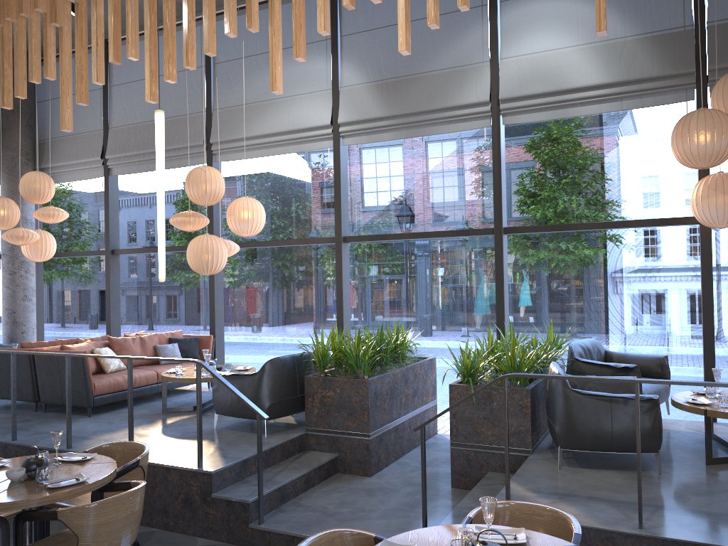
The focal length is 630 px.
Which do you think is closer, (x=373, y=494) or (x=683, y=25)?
(x=373, y=494)

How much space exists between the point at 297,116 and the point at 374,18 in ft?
5.12

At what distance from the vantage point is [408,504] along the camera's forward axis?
5097mm

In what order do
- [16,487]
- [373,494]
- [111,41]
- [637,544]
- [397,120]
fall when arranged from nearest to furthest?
1. [637,544]
2. [16,487]
3. [373,494]
4. [111,41]
5. [397,120]

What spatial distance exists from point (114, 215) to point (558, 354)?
711 centimetres

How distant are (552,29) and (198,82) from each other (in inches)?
196

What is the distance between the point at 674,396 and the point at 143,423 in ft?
16.9

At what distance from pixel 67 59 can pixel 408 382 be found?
15.8 feet

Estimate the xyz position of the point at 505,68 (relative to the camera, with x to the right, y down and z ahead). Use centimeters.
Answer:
(159, -231, 712)

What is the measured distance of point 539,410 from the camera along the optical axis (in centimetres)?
552

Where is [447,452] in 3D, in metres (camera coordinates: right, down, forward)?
(0.88, 1.88, 6.62)

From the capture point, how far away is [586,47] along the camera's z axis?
6.74 m

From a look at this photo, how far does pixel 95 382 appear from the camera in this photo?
280 inches

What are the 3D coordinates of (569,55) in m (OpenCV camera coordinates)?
(2.22, -2.35, 6.82)

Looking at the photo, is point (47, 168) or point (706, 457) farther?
point (47, 168)

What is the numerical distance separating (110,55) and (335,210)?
10.4 feet

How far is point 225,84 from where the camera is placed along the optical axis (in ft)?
29.2

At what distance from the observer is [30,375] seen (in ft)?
24.1

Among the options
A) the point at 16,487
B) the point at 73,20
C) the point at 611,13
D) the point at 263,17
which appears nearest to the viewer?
the point at 16,487

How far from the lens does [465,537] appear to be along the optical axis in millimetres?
2706

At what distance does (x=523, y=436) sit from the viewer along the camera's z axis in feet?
17.1

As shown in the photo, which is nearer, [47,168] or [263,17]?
[263,17]

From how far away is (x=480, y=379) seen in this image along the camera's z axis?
5.72 metres
